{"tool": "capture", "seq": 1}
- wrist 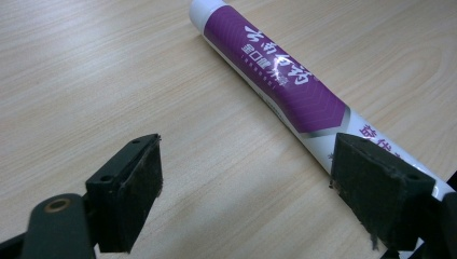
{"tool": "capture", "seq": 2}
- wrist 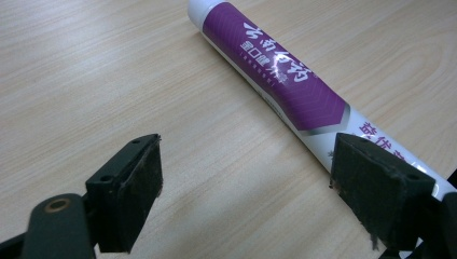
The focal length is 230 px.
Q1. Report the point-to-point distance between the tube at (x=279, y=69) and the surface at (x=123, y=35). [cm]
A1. 13.2 cm

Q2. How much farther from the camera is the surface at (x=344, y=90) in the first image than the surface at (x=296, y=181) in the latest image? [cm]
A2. 3.7 cm

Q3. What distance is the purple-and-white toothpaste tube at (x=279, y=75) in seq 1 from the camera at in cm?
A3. 13.6 cm

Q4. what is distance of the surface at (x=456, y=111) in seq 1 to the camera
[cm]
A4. 16.2 cm

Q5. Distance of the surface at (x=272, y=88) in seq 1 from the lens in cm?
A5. 13.9 cm

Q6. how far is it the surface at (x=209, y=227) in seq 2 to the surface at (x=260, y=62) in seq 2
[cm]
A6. 9.6 cm

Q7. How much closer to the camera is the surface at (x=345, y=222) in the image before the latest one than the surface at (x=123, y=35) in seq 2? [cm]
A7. 6.4 cm

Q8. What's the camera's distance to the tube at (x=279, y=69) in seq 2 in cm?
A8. 13.5 cm

